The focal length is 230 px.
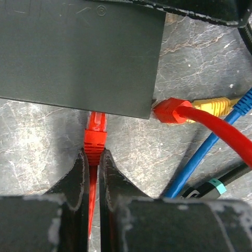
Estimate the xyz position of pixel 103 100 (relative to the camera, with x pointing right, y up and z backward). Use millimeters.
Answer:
(-12, 13, -122)

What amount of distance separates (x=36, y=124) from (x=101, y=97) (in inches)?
2.02

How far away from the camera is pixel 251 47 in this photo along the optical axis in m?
0.157

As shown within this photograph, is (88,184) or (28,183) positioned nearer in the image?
(88,184)

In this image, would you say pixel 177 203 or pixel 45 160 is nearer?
pixel 177 203

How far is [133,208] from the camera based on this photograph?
33mm

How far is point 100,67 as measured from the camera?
119mm

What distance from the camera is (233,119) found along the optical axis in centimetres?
15.0

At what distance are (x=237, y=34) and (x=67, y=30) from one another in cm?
11.8

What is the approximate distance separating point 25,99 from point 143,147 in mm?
83

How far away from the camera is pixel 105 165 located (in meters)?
0.112

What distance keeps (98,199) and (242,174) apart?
133 mm

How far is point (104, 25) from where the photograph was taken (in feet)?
0.381

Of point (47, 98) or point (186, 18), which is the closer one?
point (47, 98)

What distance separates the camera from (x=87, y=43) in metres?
0.116

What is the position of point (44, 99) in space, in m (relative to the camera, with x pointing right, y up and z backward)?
(-0.043, 0.014, -0.116)

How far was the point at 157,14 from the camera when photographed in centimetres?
12.2
